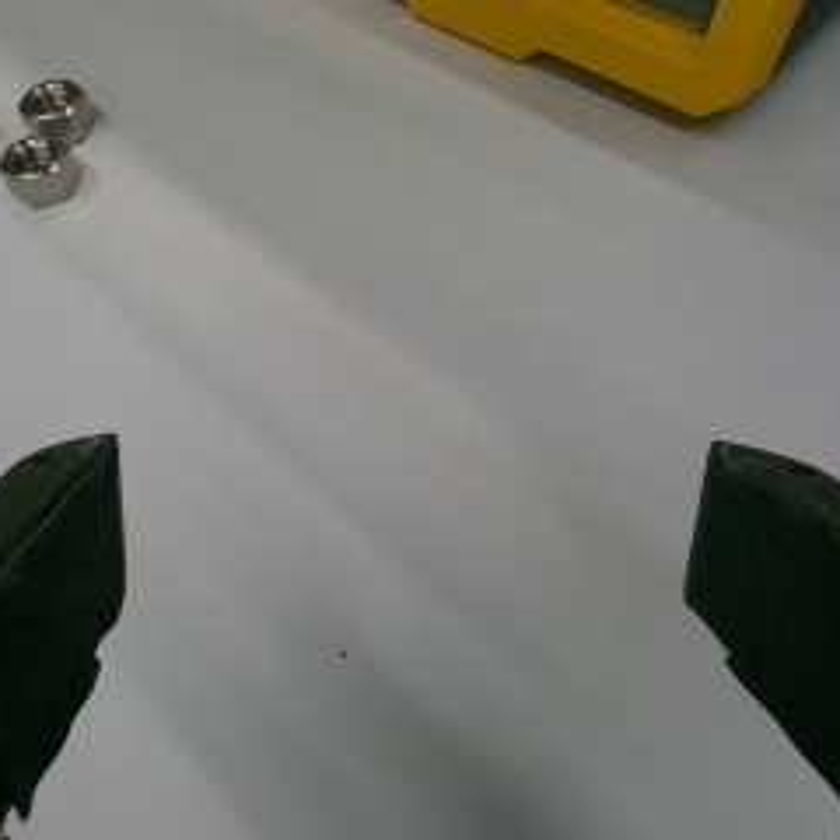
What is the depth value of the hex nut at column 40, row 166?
25.4 centimeters
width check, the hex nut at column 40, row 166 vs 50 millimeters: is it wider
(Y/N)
N
